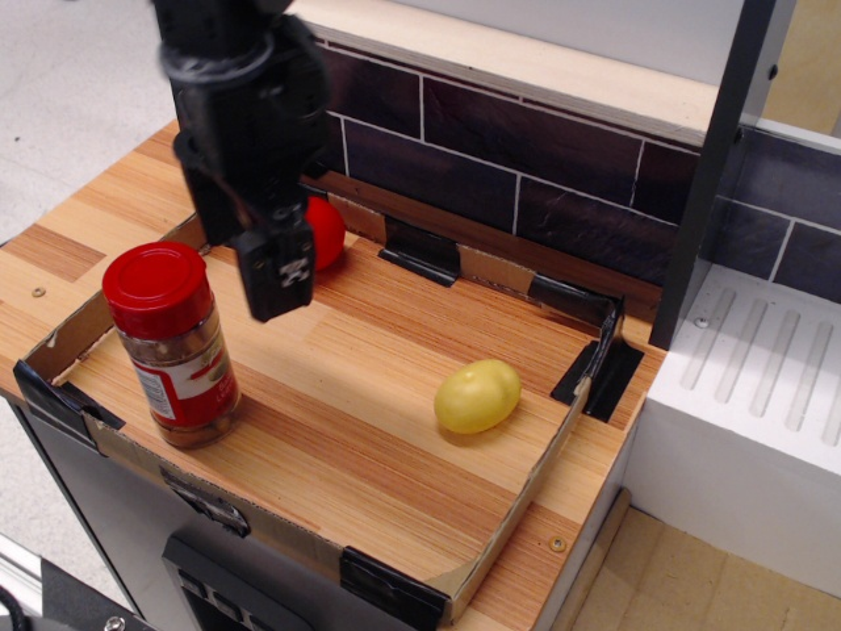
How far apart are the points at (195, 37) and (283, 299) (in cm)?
11.4
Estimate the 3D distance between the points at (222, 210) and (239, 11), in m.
0.121
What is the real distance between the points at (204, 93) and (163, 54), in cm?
1.9
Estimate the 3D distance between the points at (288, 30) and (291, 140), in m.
0.040
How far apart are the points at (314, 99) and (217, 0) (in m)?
0.057
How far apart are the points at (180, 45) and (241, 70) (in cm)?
2.3
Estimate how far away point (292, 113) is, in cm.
30.3
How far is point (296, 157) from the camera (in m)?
0.313
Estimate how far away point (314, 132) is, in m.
0.314
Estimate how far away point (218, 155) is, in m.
0.299
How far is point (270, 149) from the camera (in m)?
0.308
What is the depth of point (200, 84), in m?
0.273
